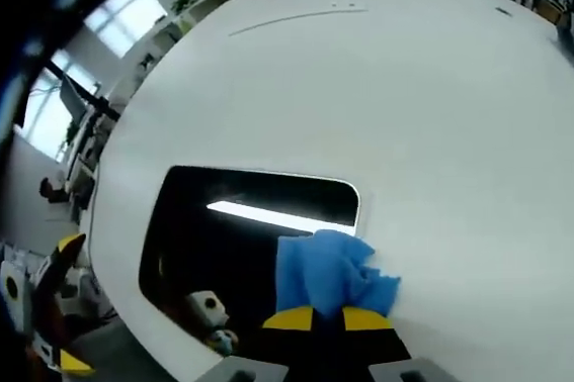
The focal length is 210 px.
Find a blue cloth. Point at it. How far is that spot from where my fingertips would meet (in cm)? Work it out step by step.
Where the fingertips would meet: pixel (335, 298), depth ≈ 12.8 cm
Blue cloth: pixel (321, 273), depth ≈ 10.9 cm
Ahead = object depth - fingertip depth = 10.9 - 12.8 = -1.9 cm
Right of the fingertips ≈ -1.0 cm
Down from the fingertips ≈ -2.3 cm
Total distance = sqrt(ahead^2 + right^2 + down^2) = sqrt((-1.9)^2 + (-1.0)^2 + (-2.3)^2) = 3.1 cm
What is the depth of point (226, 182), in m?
0.179
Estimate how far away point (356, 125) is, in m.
0.168
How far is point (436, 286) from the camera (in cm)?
12.0
